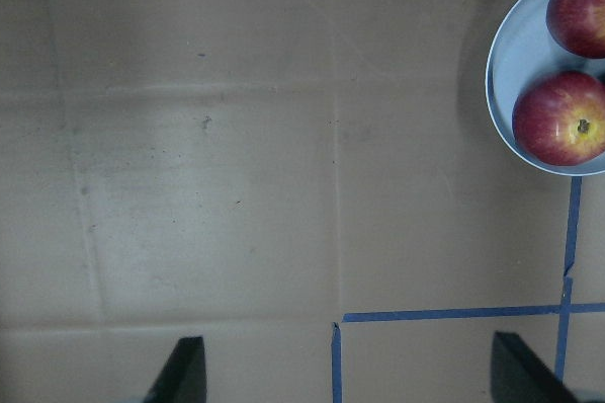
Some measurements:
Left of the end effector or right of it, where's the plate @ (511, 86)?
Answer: With the gripper as reference, the plate @ (511, 86) sits to the right.
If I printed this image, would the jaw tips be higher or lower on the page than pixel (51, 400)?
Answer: In the image, the jaw tips appear higher than pixel (51, 400).
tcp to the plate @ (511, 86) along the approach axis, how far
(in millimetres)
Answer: The remaining forward travel before the fingers are even with the plate @ (511, 86) is 281 millimetres.
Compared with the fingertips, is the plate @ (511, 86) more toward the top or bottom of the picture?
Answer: The plate @ (511, 86) is nearer the top of the picture than the fingertips.
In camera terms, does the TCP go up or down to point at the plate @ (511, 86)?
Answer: To line up on the plate @ (511, 86), the camera view shows the gripper should go up.
